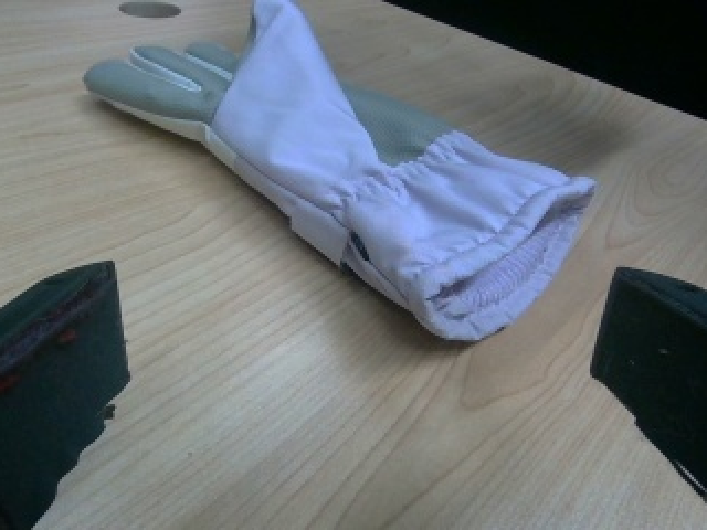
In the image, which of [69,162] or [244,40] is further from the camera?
[244,40]

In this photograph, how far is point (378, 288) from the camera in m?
0.171

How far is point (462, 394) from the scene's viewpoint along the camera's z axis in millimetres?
155

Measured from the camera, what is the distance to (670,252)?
9.46 inches

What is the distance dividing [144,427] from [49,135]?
17.2 centimetres

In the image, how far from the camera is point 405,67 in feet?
1.233

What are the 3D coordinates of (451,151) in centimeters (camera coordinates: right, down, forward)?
(4.0, -4.7, 20.2)

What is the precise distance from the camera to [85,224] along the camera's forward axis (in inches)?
7.09

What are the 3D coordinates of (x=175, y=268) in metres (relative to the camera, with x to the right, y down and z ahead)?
(-0.066, 0.001, 0.172)

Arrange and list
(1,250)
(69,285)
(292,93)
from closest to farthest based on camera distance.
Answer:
1. (69,285)
2. (1,250)
3. (292,93)

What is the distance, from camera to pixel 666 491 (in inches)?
5.62

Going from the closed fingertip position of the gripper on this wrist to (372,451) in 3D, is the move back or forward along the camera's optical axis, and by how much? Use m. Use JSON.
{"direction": "forward", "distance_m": 0.019}

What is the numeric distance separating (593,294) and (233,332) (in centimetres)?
14.7

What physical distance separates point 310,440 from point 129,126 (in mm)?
194

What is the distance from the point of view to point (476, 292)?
0.165 m

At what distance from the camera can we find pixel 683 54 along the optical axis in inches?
17.34

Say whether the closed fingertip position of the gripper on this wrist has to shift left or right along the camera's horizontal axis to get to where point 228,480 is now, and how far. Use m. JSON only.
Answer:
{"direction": "left", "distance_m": 0.032}

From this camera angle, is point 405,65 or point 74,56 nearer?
point 74,56

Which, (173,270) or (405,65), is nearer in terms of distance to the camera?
(173,270)

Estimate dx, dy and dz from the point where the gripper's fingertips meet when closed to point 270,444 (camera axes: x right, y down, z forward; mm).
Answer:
(-23, 41, 15)

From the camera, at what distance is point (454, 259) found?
153 millimetres

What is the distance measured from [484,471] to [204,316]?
3.84 inches

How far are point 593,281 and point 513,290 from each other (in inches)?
2.13

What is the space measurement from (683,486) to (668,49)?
43.5 cm

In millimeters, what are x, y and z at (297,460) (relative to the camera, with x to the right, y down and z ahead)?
(-15, 52, 127)

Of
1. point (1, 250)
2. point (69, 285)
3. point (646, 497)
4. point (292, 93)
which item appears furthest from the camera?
point (292, 93)

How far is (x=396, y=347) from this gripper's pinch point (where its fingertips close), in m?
0.056
